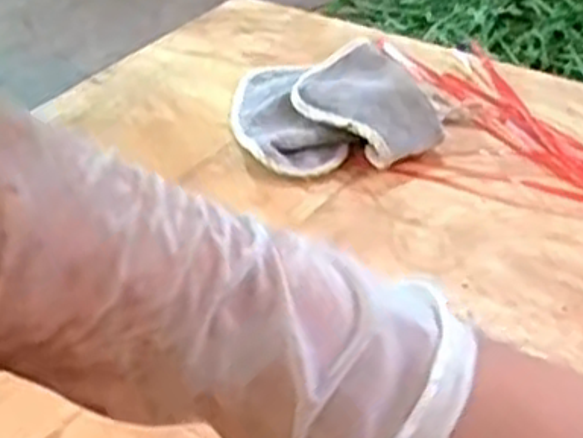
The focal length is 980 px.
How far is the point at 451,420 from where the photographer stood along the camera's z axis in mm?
201

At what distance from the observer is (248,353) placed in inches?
7.65

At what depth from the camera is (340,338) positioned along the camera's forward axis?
20.0cm

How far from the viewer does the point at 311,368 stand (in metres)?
0.195

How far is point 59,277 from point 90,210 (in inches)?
0.53

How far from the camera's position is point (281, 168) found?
2.493ft

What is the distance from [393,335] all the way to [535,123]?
637 millimetres

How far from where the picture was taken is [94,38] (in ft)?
7.707

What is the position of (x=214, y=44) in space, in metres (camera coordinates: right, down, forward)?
(-0.076, -0.172, 0.971)

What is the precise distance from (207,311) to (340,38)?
2.541 ft

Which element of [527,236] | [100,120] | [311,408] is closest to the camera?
[311,408]

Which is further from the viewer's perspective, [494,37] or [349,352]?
[494,37]

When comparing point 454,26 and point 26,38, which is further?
point 26,38

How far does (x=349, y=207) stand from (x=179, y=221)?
0.547 metres

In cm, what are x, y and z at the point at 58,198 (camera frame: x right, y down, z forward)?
(-4.2, -0.4, 17.6)

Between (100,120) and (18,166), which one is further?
(100,120)

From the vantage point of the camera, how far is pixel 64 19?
249.5 cm

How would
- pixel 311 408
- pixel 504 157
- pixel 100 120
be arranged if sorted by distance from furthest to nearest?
1. pixel 100 120
2. pixel 504 157
3. pixel 311 408

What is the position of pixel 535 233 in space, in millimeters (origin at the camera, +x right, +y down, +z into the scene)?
(173, 10, 696)

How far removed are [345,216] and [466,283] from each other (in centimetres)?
10.9

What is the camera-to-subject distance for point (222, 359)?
0.194 metres

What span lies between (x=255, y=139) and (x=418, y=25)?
4.724 feet

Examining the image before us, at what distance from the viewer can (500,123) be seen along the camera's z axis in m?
0.809
